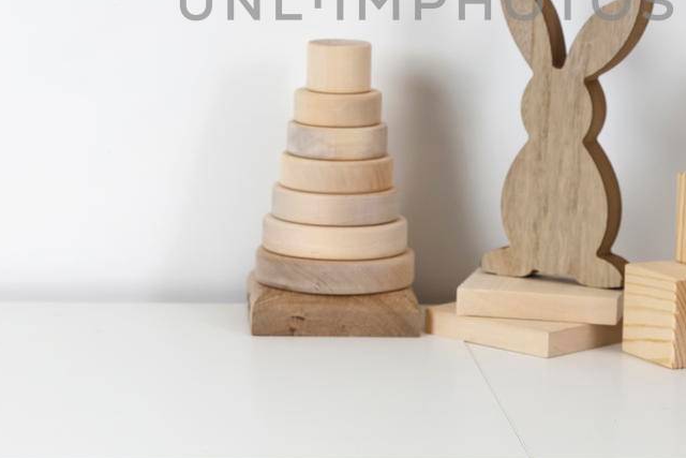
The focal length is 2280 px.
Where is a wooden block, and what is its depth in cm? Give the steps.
Location: (519, 333)
Edges: (428, 324), (616, 341)
Apparent size = sqrt((616 - 428)**2 + (341 - 324)**2) = 189 px
Real size ~ 9.5 cm
Depth = focal length * real size / apparent size = 2280 * 9.5 / 189 = 114.6 cm
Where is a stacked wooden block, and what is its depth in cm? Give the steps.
Location: (336, 216)
Edges: (332, 336), (339, 41)
Apparent size = sqrt((339 - 332)**2 + (336 - 41)**2) = 295 px
Real size ~ 15.1 cm
Depth = focal length * real size / apparent size = 2280 * 15.1 / 295 = 116.7 cm
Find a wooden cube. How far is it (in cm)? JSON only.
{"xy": [685, 315], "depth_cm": 112.3}
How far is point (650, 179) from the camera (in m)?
1.26
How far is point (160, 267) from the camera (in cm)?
124.2
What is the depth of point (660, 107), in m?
1.25
